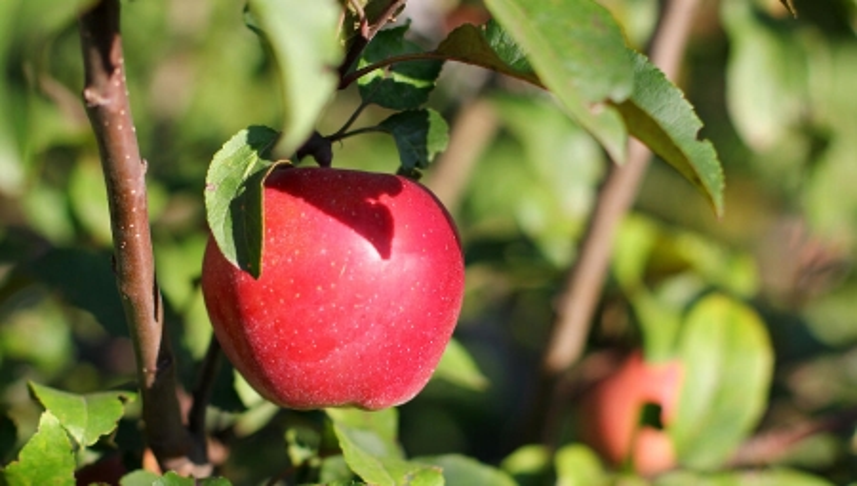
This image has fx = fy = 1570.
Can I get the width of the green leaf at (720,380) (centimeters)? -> 3.9 centimetres
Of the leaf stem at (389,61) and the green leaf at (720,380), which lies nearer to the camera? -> the leaf stem
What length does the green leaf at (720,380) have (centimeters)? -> 7.6 centimetres
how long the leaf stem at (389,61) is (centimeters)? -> 3.1 centimetres
